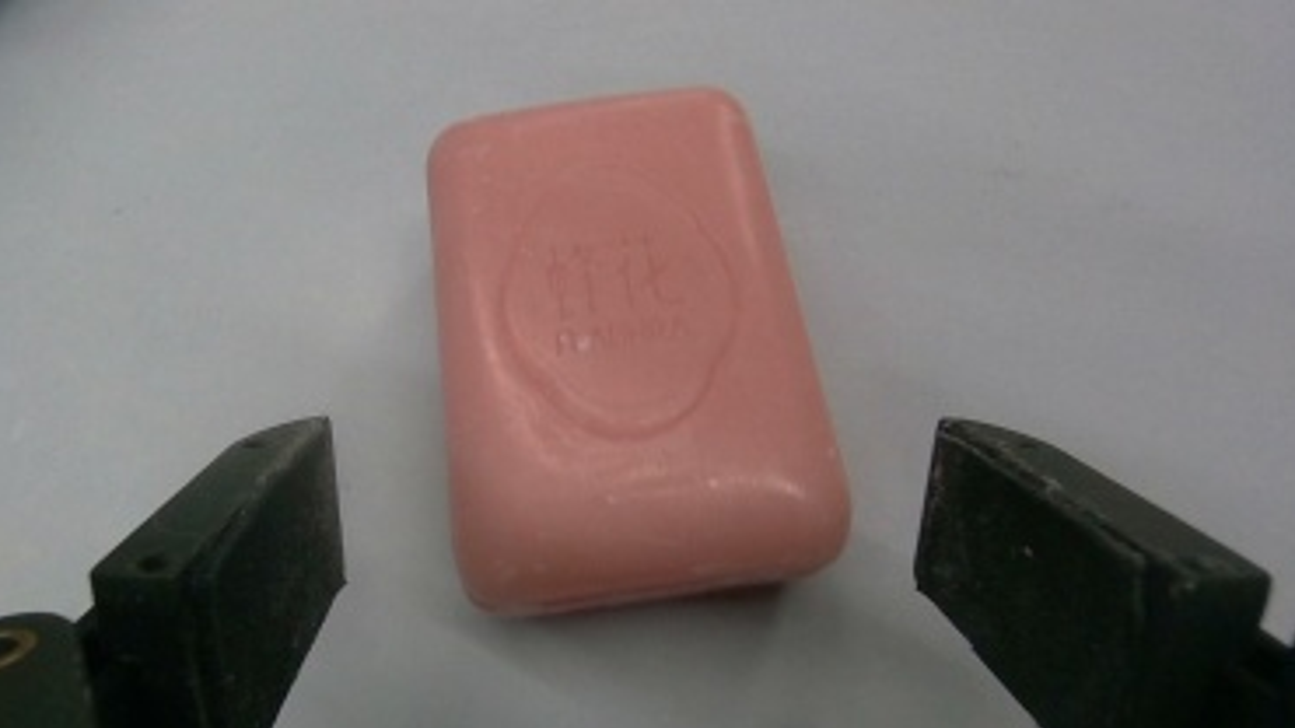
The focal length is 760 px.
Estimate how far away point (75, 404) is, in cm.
13.7
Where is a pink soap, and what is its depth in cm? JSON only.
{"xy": [649, 484], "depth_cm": 9.6}
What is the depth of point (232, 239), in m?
0.147
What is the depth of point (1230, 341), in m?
0.125
